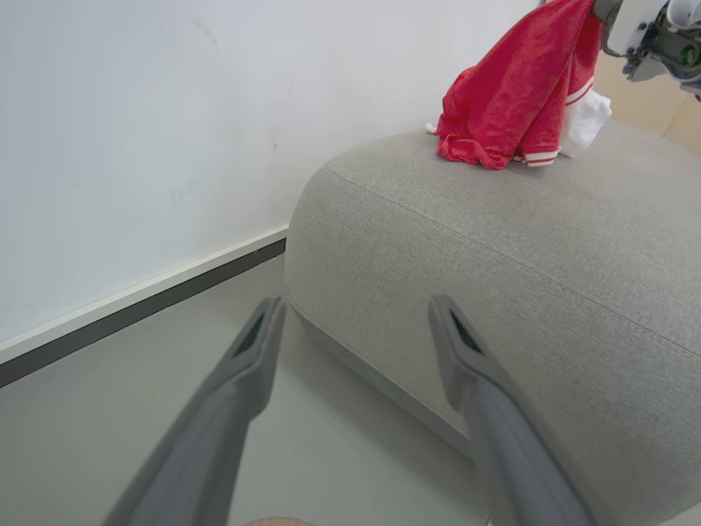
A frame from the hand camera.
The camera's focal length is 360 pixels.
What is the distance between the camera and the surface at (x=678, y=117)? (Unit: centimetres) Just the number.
126.8

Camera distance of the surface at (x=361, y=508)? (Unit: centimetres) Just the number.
43.4

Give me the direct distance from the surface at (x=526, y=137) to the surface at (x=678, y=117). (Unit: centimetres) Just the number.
135.4

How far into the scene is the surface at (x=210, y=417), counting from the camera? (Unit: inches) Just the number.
2.6

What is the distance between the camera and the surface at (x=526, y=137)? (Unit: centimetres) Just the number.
42.4

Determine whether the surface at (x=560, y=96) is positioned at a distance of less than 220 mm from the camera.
no

